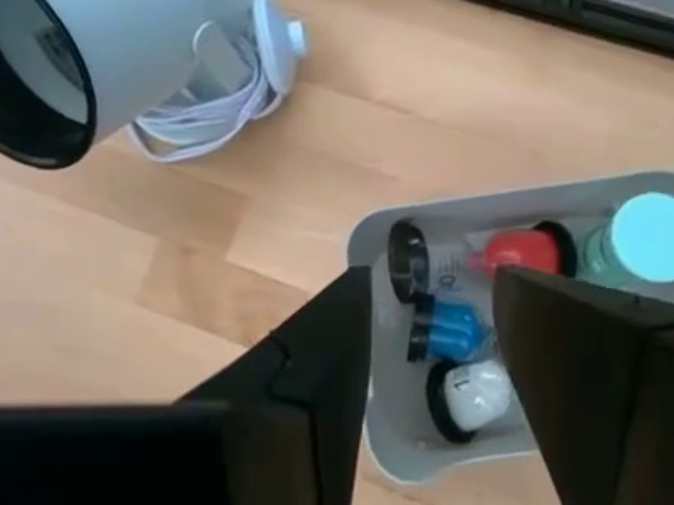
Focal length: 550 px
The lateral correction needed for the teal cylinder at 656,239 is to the right.
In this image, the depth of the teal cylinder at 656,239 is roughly 26.4 centimeters.
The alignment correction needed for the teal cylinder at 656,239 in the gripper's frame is 11.8 centimeters to the right and 5.5 centimeters down.
